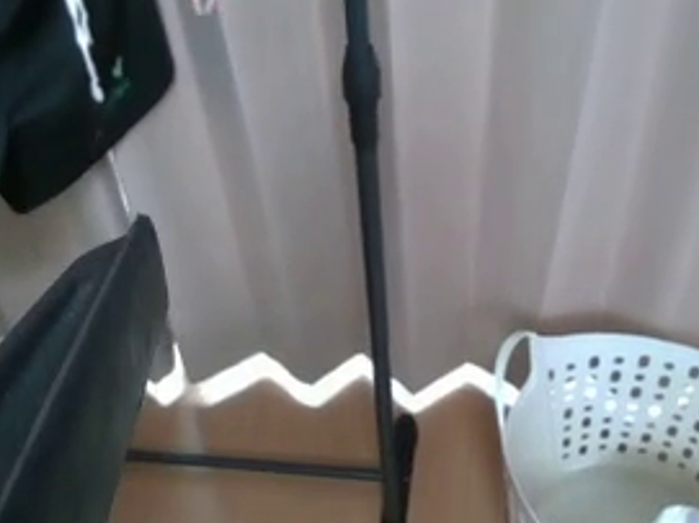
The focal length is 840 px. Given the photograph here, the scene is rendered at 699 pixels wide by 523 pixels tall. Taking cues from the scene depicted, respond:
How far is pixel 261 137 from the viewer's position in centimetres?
110.9

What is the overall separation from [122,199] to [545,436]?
27.83 inches

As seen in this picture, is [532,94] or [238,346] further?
[238,346]

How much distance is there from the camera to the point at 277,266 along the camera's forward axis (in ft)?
4.187

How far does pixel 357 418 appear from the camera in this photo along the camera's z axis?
1.464 meters

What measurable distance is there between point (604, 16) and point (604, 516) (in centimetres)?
74.5

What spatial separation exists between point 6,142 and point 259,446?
2.493 ft

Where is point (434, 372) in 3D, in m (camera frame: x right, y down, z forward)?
(0.151, 0.195, 1.452)

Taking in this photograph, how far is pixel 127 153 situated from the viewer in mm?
1164

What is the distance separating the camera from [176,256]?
1.303 metres

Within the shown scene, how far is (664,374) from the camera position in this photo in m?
1.149

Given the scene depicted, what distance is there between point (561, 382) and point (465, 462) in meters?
0.292

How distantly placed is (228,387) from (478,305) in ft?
1.578

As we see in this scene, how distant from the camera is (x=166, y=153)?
1.180 m

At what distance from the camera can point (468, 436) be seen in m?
1.420

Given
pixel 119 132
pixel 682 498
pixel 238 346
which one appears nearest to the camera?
pixel 119 132

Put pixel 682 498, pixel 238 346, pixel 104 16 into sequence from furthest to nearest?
pixel 238 346, pixel 682 498, pixel 104 16

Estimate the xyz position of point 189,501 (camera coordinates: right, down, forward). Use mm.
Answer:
(-258, 392, 1366)

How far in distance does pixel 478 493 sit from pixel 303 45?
0.754m

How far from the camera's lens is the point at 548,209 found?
114.3 cm

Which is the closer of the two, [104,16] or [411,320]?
[104,16]

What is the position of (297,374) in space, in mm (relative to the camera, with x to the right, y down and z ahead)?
(-88, 202, 1484)
